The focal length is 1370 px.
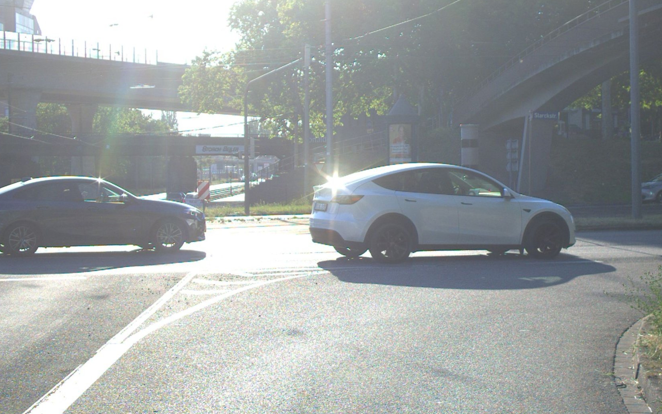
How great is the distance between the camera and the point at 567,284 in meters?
18.6

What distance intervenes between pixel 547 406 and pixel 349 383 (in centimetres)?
153

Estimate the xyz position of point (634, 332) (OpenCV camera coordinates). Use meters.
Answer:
(2.97, 1.22, 13.40)

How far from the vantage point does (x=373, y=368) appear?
421 inches

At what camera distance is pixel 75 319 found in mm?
14252

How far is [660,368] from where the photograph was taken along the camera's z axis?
994 centimetres

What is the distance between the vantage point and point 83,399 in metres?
9.24

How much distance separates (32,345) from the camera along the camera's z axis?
12067 millimetres

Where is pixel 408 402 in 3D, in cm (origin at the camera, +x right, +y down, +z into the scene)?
(52, 130, 919)

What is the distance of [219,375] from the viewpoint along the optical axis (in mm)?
10265

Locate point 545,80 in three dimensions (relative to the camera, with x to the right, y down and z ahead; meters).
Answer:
(10.47, -6.10, 66.61)

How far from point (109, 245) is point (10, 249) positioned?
1.81 meters

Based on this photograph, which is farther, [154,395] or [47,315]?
[47,315]

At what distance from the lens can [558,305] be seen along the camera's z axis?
15.9m

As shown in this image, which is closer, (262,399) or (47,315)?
(262,399)

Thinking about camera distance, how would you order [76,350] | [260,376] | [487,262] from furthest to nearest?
1. [487,262]
2. [76,350]
3. [260,376]

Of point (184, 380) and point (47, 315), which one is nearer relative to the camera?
point (184, 380)

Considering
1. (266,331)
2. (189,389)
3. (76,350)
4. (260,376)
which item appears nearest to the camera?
(189,389)

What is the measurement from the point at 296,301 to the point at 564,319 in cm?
328

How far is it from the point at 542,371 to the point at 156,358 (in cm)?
313

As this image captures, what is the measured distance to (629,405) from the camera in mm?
8779

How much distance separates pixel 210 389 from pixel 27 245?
607 inches

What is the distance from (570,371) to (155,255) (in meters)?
15.1
